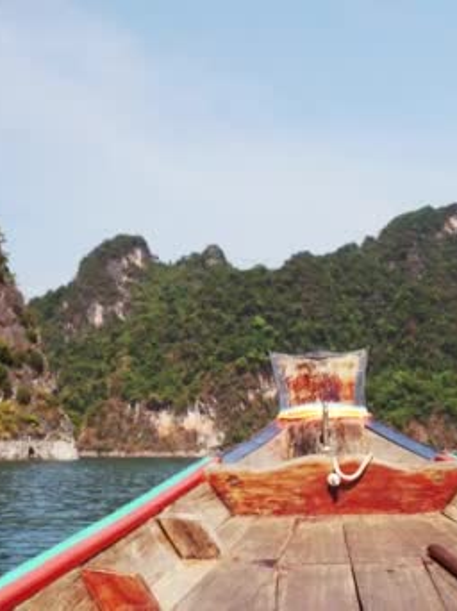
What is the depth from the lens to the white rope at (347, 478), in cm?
633.2
